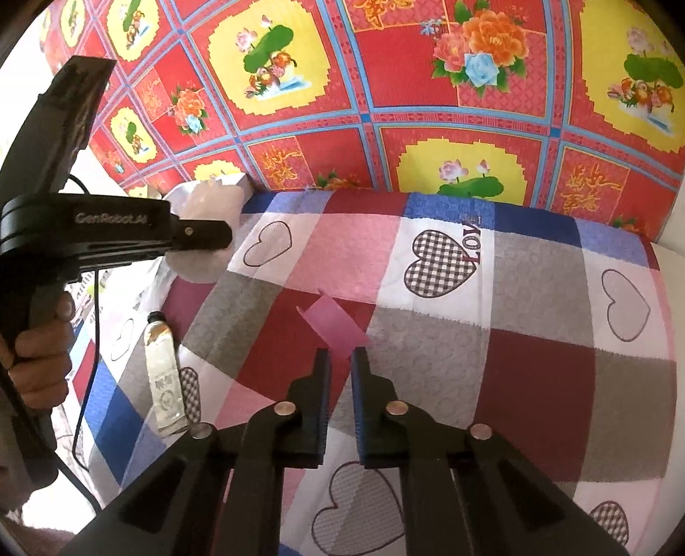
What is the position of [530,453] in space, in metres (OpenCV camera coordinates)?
(0.094, 0.087, 0.090)

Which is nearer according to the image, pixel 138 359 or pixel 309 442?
pixel 309 442

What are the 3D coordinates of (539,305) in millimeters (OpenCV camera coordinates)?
(121, 16, 134)

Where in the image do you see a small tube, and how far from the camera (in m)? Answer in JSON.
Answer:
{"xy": [166, 378], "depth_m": 0.184}

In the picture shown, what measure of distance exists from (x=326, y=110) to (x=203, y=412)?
0.837 feet

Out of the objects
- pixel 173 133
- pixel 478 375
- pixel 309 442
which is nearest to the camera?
pixel 309 442

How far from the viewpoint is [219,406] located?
0.519 feet

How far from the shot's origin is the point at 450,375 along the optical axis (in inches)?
5.17

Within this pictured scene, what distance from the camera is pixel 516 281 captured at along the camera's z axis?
0.488ft

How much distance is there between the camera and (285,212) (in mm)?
266

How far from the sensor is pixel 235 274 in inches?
9.22

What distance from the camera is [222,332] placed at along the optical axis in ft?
0.648

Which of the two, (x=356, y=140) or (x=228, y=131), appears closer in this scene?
(x=356, y=140)

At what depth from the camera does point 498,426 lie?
0.106m

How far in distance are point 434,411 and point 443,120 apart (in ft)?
0.638

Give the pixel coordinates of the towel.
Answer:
(197, 268)

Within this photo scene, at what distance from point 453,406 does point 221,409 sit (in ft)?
0.478

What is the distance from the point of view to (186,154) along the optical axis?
288 millimetres

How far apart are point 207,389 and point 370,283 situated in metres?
0.142
